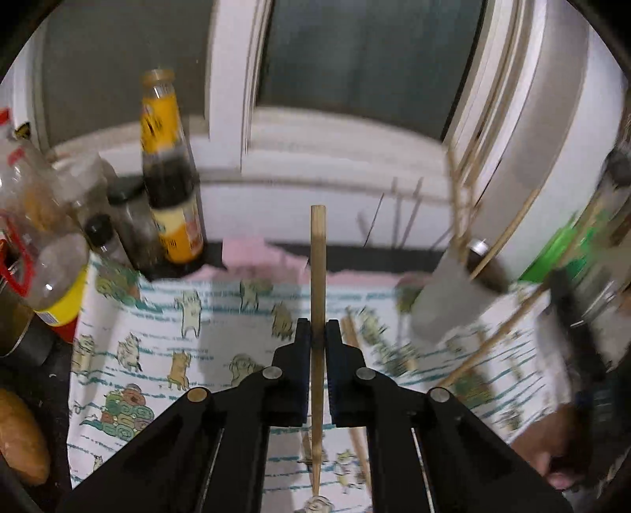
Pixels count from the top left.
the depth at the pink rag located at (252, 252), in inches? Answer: About 12.6 in.
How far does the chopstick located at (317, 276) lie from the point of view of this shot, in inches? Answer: Its depth is about 4.4 in.
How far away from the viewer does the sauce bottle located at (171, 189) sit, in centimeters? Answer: Roughly 22.9 cm from the viewpoint.
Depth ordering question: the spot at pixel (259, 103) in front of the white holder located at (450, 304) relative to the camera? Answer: No
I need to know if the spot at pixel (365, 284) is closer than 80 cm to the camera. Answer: Yes
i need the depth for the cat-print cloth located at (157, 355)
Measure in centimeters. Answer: About 21.5 cm from the camera.
